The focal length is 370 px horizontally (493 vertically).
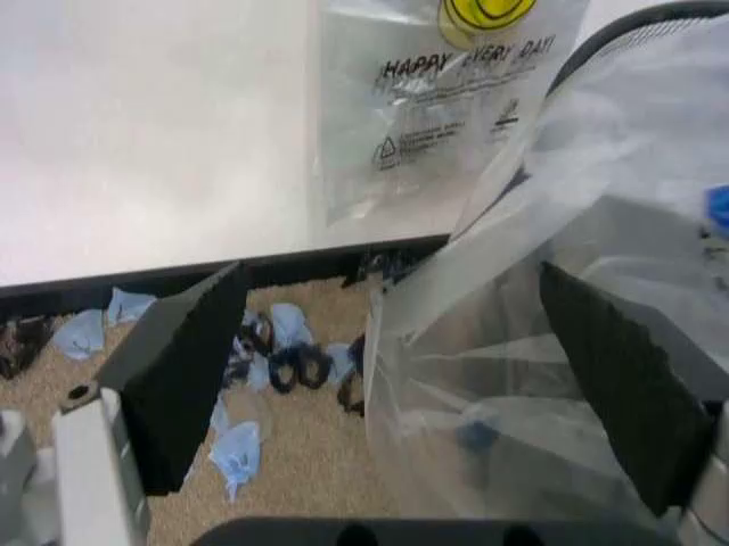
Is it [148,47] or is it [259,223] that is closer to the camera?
[148,47]

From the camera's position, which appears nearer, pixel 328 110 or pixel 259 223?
pixel 328 110

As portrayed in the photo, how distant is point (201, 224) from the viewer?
0.472 m

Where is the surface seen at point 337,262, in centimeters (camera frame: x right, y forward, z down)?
(-3.6, 59.1, -1.6)

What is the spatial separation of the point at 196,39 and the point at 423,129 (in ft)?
0.742

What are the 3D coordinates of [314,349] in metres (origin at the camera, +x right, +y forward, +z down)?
(-0.067, 0.547, 0.082)

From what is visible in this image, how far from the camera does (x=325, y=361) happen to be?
0.542 metres

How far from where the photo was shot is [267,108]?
15.68 inches

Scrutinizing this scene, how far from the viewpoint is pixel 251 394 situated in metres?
0.497

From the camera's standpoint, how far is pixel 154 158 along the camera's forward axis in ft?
1.305

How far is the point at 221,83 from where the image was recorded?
1.205 feet

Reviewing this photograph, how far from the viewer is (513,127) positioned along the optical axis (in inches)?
18.65

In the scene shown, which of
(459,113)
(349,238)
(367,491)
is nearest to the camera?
(459,113)

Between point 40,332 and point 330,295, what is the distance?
388 mm

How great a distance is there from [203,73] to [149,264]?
227 mm

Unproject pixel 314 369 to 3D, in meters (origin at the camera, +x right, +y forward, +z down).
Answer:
(-0.066, 0.533, 0.101)

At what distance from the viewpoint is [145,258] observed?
1.575 ft

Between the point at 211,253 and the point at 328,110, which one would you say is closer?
the point at 328,110

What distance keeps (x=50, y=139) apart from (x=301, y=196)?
259 millimetres

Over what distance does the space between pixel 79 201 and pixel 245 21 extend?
9.54 inches

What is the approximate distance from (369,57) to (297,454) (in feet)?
1.189

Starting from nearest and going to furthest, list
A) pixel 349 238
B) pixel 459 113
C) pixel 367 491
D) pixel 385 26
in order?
pixel 385 26, pixel 459 113, pixel 367 491, pixel 349 238

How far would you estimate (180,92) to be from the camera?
0.362m
